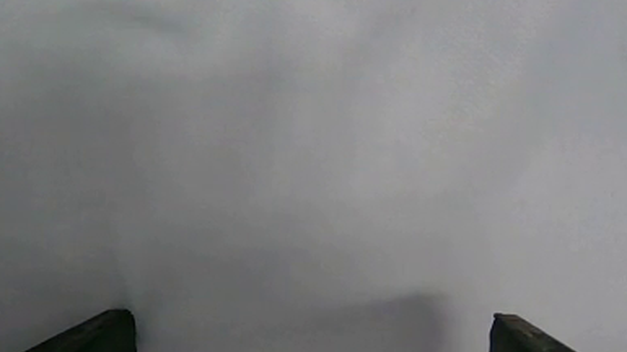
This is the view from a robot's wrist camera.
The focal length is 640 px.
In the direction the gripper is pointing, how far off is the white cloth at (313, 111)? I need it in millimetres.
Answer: ~39 millimetres
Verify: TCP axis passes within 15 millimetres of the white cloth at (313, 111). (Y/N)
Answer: N
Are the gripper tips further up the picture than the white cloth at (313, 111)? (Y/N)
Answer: N
